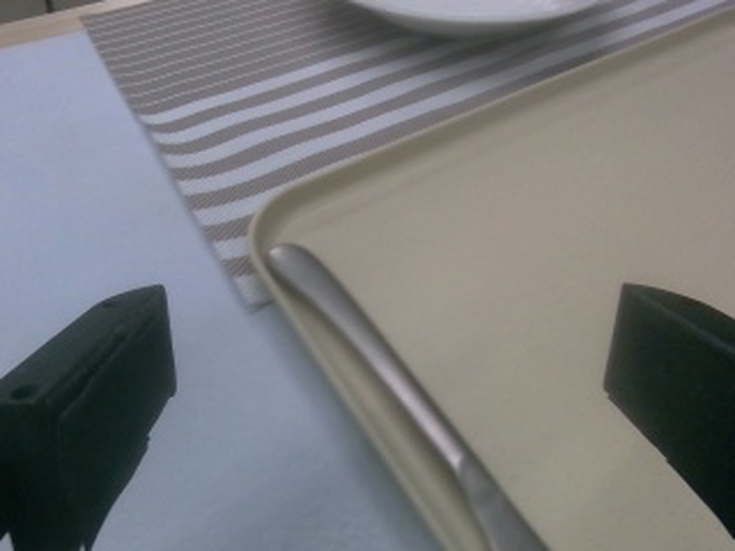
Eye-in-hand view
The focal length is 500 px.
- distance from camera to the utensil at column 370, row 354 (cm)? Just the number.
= 17.8
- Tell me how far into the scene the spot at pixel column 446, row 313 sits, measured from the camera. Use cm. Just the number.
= 19.1
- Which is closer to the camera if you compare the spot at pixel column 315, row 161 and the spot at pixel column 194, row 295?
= spot at pixel column 194, row 295
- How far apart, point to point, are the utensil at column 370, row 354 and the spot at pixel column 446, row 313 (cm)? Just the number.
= 3.4
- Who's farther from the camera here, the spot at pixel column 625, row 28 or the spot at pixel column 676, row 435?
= spot at pixel column 625, row 28
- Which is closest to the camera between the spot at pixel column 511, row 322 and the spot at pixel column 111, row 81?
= spot at pixel column 511, row 322
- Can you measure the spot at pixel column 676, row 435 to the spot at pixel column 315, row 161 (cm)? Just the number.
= 19.9
